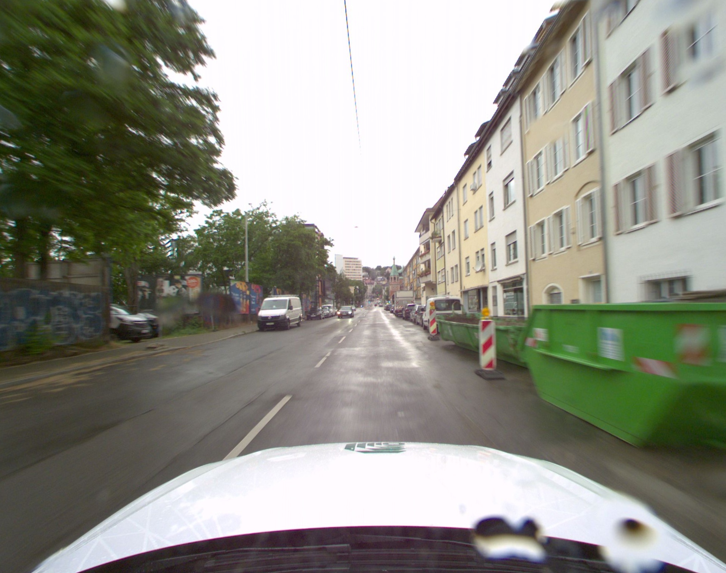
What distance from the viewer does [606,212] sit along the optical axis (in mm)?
12322

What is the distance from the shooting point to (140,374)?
321 inches

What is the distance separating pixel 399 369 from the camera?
7.90 m

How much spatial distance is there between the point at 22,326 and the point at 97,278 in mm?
4022

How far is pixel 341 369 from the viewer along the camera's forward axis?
8.15 metres

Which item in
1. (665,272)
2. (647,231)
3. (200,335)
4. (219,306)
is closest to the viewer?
(665,272)

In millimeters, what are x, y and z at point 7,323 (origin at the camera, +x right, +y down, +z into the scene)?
(-10066, 1052, 10569)

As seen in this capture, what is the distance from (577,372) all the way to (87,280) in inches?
675

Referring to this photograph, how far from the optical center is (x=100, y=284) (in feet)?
46.4

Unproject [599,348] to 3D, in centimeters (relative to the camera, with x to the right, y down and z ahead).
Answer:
(275, 72, 419)

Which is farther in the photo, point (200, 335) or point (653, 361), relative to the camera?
point (200, 335)

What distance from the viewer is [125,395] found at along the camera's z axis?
6.25 meters

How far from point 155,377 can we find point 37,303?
6823 mm

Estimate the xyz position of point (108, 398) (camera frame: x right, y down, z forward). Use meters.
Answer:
(-4.17, 1.82, 6.03)

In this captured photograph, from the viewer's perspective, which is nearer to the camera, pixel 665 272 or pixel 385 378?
pixel 385 378

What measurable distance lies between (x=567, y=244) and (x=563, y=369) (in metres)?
11.7

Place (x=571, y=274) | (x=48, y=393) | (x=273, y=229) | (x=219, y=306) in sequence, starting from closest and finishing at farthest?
1. (x=48, y=393)
2. (x=571, y=274)
3. (x=219, y=306)
4. (x=273, y=229)

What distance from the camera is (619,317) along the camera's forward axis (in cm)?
371

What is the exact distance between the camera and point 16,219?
10645mm

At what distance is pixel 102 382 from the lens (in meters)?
7.24

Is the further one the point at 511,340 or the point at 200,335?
the point at 200,335

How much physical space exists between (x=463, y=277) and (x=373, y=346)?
69.9 ft

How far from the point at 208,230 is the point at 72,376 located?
4377 cm
